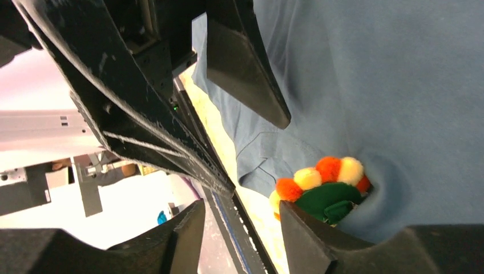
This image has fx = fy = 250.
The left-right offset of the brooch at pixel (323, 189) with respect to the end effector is 1.8 in to the right.
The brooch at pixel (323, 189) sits 5.4 in from the camera.
